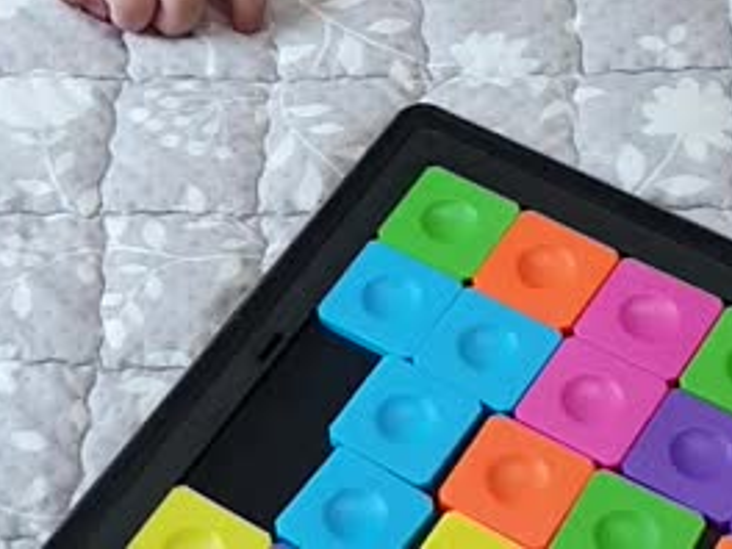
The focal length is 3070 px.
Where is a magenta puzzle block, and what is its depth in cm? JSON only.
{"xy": [650, 317], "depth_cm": 69.0}
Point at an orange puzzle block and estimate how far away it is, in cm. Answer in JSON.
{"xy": [544, 270], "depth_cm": 69.9}
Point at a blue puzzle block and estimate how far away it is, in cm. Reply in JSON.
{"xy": [486, 350], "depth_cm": 68.5}
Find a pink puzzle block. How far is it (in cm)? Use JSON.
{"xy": [591, 400], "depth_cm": 67.5}
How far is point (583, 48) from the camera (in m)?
0.749
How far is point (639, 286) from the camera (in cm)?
69.5
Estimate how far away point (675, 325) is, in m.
0.687
